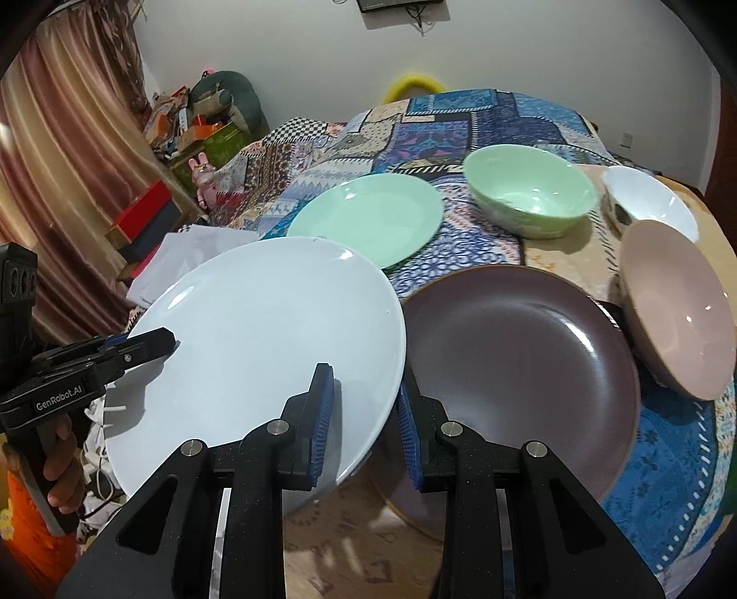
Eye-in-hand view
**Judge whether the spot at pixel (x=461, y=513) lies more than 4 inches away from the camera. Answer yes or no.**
no

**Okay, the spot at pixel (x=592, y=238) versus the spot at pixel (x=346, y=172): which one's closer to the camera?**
the spot at pixel (x=592, y=238)

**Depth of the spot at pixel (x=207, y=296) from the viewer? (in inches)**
roughly 7.3 inches

